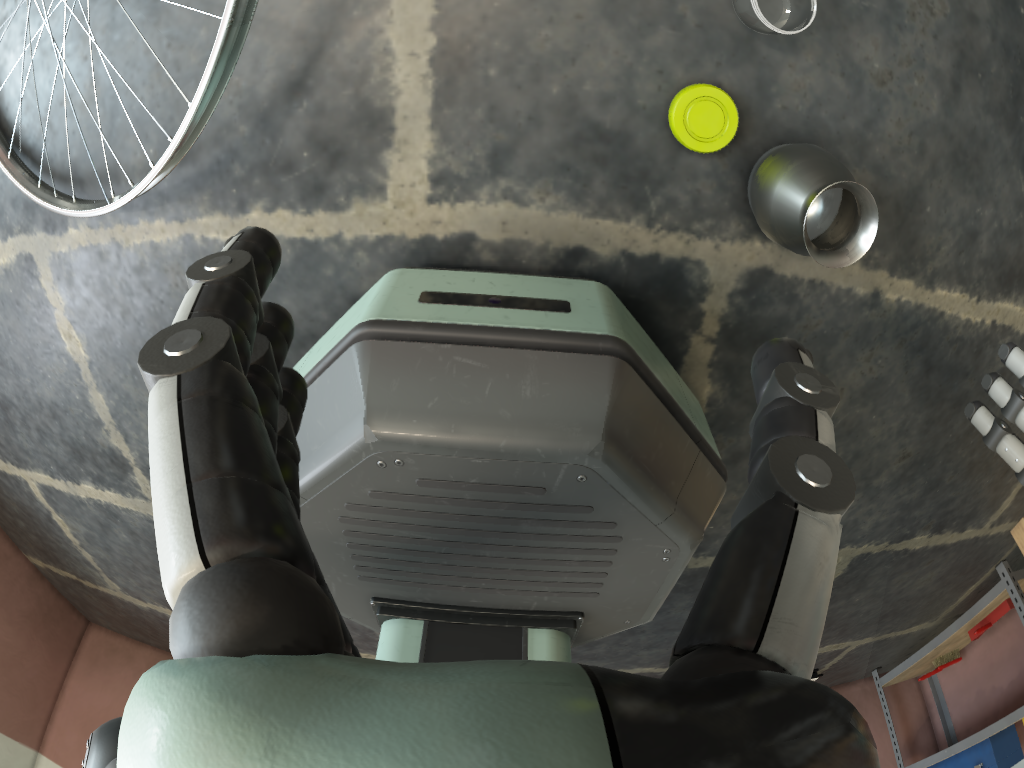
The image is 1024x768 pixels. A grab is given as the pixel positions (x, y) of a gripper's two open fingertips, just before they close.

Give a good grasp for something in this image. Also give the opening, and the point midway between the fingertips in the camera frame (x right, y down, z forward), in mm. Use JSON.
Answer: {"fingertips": [[686, 155], [717, 79]], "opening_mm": 90, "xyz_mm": [196, -274, 440]}

